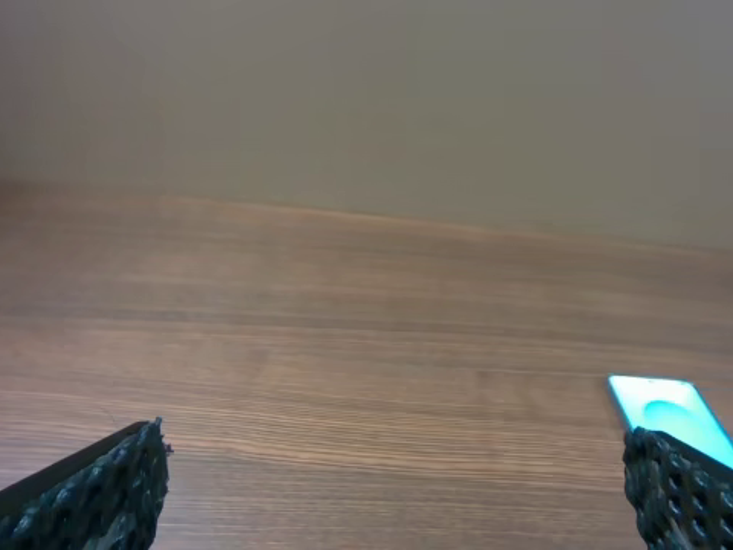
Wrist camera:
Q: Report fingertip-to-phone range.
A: 0.338 meters
